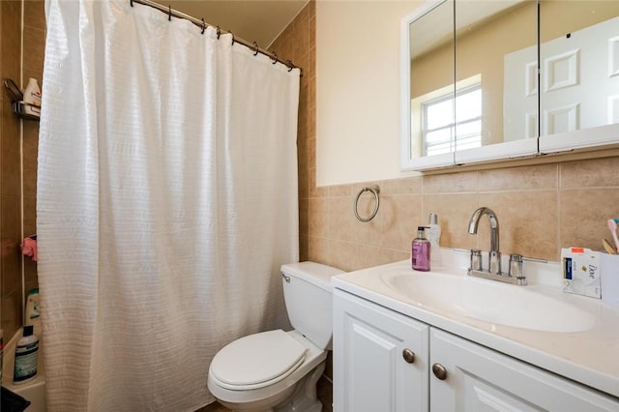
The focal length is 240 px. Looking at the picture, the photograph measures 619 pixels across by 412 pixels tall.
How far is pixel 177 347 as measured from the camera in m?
1.19

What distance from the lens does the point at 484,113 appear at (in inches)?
31.5

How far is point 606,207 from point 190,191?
4.89 feet

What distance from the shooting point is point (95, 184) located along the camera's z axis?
98 cm

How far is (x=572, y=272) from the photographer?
62 cm

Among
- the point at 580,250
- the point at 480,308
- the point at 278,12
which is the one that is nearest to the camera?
the point at 580,250

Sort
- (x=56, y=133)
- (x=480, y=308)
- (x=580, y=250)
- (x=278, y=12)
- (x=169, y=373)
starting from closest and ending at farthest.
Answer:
(x=580, y=250), (x=480, y=308), (x=56, y=133), (x=169, y=373), (x=278, y=12)

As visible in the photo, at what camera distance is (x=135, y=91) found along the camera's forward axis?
1080 mm

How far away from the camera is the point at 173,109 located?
3.87 feet

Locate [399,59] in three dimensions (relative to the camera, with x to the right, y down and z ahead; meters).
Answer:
(0.38, -0.62, 1.04)

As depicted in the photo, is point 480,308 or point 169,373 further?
point 169,373

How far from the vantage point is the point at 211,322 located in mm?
1259

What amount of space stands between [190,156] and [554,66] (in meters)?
1.40

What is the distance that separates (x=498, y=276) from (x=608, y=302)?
8.2 inches

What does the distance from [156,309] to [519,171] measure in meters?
1.53

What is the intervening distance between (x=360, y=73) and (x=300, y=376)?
1.45m

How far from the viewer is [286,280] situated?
1.34 meters

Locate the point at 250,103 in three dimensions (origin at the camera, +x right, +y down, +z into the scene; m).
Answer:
(-0.35, -0.60, 1.44)

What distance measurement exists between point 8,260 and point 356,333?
1564 millimetres

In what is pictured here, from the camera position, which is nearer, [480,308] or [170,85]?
[480,308]

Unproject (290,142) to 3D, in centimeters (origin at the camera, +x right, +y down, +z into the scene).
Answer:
(-12, -41, 159)

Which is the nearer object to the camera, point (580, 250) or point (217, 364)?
point (580, 250)

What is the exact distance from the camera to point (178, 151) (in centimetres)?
119
